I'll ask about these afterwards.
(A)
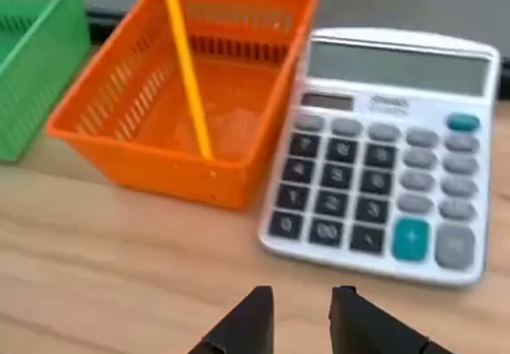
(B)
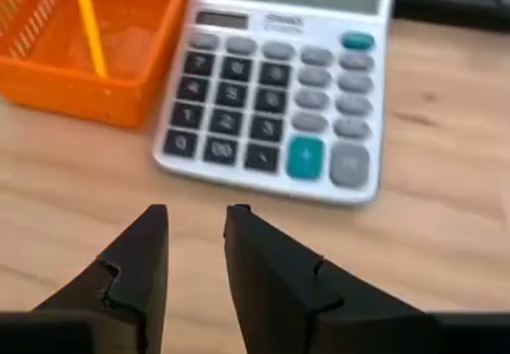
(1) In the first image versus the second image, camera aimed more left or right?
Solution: Left
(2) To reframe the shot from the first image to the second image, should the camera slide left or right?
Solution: Right
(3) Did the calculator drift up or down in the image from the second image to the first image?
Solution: Down
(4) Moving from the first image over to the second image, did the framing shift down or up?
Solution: Down
